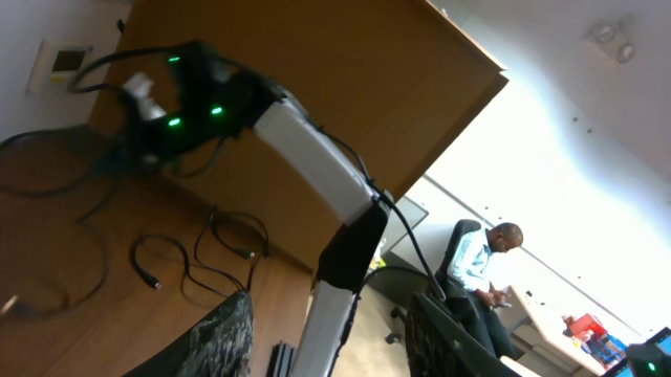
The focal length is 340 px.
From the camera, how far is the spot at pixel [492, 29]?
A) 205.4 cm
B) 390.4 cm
A

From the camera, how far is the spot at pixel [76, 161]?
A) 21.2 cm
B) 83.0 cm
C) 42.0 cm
B

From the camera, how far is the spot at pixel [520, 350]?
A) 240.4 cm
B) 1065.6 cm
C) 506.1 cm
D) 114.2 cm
A

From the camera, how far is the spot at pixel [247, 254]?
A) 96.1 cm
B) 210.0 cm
A

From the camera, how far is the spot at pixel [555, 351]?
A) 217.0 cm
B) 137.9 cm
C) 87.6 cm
A

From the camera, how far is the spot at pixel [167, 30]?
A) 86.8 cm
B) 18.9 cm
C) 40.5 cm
A

